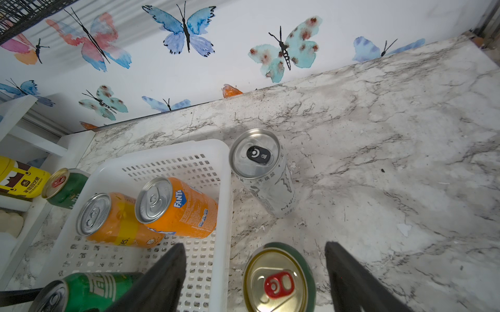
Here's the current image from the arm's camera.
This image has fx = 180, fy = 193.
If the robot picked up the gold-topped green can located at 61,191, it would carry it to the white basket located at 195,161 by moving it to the right in the frame.
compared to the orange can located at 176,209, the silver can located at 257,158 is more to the right in this shot.
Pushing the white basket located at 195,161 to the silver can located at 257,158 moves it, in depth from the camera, closer
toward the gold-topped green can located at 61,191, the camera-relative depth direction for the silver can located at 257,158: farther
